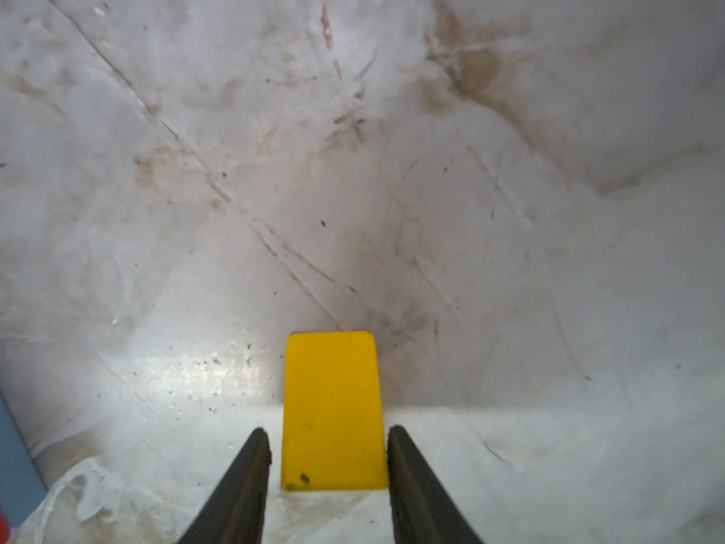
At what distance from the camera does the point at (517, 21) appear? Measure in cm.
8.6 centimetres
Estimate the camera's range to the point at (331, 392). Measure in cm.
9.1 centimetres
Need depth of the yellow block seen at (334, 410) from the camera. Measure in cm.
8.9 centimetres
